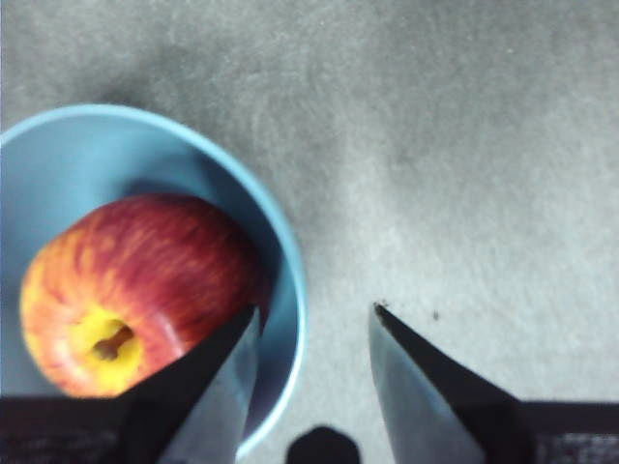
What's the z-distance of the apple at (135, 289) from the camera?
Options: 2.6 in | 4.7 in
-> 4.7 in
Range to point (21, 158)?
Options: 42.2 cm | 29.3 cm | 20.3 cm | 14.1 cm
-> 14.1 cm
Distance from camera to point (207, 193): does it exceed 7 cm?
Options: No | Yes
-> Yes
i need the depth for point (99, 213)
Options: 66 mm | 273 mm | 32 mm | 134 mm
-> 134 mm
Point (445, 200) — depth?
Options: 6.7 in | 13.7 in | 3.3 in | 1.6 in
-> 6.7 in
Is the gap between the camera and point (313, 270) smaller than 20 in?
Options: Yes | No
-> Yes
